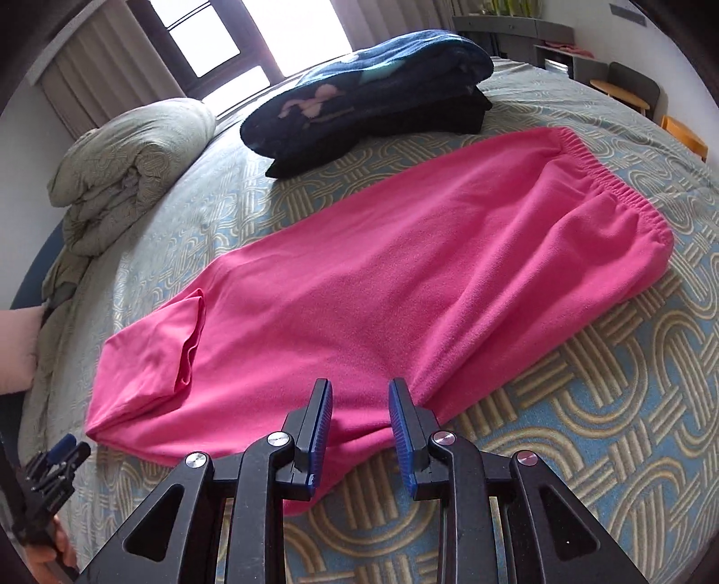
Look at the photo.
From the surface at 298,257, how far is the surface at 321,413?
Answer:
Around 124 millimeters
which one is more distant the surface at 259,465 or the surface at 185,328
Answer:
The surface at 185,328
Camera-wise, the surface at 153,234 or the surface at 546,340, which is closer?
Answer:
The surface at 546,340
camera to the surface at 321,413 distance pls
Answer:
Around 95 millimeters
